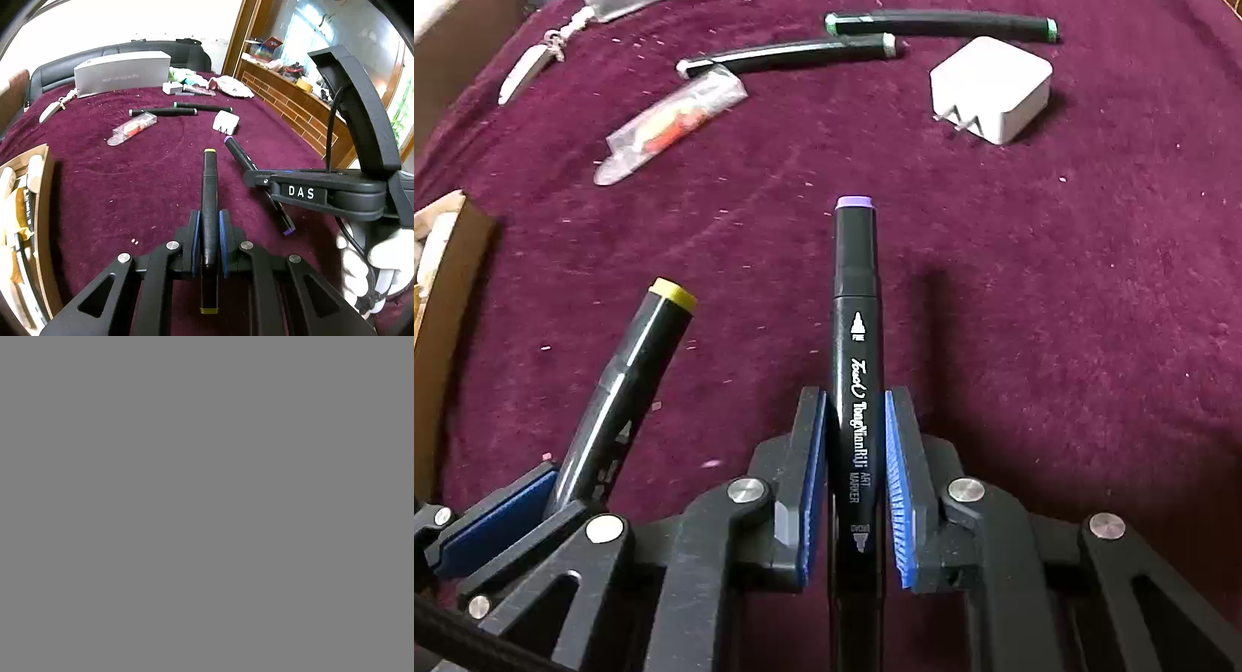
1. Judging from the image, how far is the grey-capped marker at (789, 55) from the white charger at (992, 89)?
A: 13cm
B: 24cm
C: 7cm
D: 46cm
A: 13cm
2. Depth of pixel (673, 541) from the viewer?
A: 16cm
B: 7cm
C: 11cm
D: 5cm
B: 7cm
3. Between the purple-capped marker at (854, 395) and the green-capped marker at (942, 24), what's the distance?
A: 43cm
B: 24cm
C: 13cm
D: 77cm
B: 24cm
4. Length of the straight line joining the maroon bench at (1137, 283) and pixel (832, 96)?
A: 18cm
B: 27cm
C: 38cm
A: 18cm
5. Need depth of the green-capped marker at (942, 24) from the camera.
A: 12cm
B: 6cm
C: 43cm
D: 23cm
D: 23cm
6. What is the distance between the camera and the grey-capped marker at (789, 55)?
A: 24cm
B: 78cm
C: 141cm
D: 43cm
A: 24cm
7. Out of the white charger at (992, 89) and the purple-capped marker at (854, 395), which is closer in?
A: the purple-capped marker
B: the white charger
A: the purple-capped marker
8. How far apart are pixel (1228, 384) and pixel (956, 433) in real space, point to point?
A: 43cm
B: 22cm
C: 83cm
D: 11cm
D: 11cm
